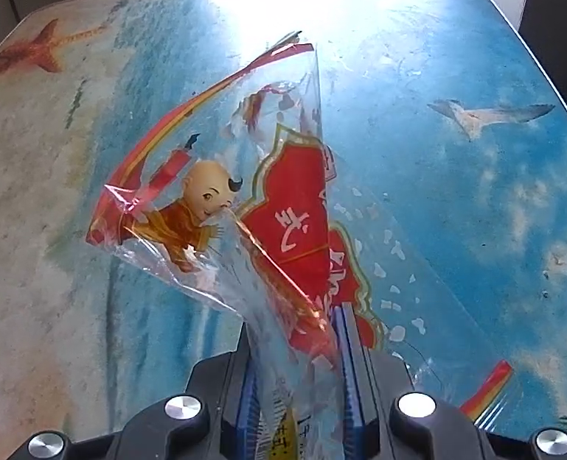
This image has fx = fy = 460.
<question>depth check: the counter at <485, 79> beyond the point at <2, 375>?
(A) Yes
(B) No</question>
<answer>(A) Yes</answer>
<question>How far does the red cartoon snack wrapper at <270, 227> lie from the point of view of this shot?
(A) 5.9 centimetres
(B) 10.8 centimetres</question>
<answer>(B) 10.8 centimetres</answer>
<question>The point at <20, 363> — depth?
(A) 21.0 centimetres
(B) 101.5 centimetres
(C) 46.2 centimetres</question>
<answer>(A) 21.0 centimetres</answer>
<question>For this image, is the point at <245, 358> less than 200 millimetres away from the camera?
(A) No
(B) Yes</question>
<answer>(B) Yes</answer>
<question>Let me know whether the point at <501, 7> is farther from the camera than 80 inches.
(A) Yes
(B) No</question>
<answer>(B) No</answer>
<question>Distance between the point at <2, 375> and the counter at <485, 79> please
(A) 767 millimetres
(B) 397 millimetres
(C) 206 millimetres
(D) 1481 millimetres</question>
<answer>(B) 397 millimetres</answer>
